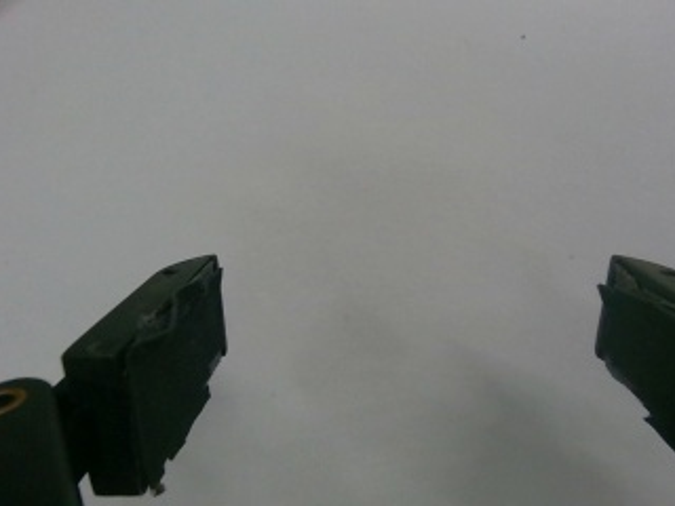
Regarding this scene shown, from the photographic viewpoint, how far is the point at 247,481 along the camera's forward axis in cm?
11.4

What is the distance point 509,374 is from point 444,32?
158 millimetres

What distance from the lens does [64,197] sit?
6.38 inches

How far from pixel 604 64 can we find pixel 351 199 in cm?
13.6

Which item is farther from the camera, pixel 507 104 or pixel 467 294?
pixel 507 104

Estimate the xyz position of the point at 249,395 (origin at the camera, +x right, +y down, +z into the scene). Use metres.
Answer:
(-0.023, 0.038, 0.125)

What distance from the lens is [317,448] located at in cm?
11.8

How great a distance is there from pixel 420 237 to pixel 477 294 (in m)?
0.026

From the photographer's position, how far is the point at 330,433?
0.392ft

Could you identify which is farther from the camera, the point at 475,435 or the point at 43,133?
the point at 43,133

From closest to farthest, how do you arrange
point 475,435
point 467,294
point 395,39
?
point 475,435 → point 467,294 → point 395,39

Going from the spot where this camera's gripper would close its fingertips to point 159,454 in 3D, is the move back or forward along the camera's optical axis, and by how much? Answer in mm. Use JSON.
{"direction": "back", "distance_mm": 40}

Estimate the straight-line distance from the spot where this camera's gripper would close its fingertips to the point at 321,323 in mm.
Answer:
35

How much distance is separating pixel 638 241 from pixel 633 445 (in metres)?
0.068

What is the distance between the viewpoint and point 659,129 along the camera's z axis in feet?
0.570

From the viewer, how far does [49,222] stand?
0.514 feet

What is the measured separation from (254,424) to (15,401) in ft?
0.219

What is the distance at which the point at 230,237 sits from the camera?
0.152 metres

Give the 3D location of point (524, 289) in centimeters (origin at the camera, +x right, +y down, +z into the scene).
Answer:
(5.8, 1.2, 13.9)

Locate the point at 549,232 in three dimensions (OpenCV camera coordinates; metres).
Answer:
(0.072, -0.007, 0.150)

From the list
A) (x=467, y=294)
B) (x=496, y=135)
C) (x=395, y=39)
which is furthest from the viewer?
(x=395, y=39)

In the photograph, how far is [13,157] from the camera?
172 mm

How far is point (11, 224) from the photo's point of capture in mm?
157

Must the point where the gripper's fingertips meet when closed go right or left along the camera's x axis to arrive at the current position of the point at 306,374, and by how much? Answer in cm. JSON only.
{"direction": "left", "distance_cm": 2.5}

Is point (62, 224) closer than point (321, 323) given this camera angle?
No

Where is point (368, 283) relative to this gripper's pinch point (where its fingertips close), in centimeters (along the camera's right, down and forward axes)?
(-0.7, 0.3, 3.0)

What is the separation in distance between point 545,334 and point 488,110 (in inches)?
3.74
